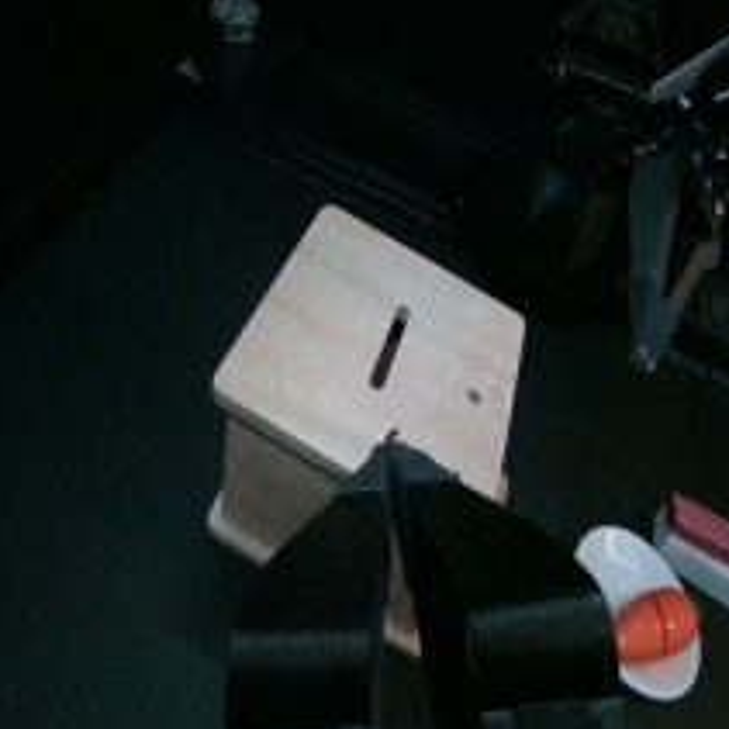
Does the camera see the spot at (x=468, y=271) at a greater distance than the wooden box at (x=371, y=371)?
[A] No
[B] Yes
[B] Yes
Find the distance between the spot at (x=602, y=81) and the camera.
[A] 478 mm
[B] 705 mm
[A] 478 mm
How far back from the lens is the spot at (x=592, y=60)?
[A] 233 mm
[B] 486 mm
[B] 486 mm
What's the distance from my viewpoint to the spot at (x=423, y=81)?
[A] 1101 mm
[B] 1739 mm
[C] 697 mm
[C] 697 mm
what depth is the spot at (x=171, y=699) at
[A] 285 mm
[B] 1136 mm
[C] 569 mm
[A] 285 mm
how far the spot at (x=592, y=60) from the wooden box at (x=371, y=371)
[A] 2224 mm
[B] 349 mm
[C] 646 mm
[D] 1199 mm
[B] 349 mm
